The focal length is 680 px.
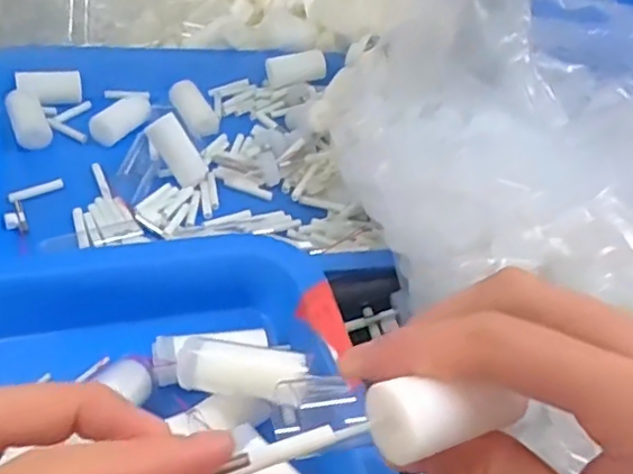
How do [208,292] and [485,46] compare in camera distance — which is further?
[485,46]

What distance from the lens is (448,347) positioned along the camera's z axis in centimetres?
17.5

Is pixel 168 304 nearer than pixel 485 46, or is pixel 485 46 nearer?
pixel 168 304

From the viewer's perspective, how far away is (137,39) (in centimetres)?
51.7

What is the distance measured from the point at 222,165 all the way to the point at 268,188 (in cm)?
3.2

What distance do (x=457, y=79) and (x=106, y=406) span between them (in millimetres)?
321

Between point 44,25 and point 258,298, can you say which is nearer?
point 258,298

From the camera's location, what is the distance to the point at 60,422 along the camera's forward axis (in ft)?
0.506

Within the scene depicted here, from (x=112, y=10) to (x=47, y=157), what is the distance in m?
0.179

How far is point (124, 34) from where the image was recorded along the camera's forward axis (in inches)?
20.17

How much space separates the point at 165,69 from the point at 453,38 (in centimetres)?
20.0

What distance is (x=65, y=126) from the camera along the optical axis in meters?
0.419

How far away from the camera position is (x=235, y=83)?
19.28 inches

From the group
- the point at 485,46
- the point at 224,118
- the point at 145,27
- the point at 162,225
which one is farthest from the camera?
the point at 145,27

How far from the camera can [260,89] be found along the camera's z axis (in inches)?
19.22

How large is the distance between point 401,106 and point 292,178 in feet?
0.264

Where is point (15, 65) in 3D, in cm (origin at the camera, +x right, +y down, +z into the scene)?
(-19.4, -11.1, 42.9)

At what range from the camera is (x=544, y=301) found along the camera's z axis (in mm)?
185

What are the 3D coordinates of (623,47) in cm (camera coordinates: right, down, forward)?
(18.1, -11.2, 41.5)

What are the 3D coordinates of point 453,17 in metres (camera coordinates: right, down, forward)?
(0.081, -0.131, 0.411)

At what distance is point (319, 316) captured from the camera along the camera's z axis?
0.292 metres

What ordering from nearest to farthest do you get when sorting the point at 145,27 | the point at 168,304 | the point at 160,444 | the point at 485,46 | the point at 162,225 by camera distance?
the point at 160,444
the point at 168,304
the point at 162,225
the point at 485,46
the point at 145,27

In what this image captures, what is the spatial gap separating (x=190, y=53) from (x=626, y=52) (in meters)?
0.284
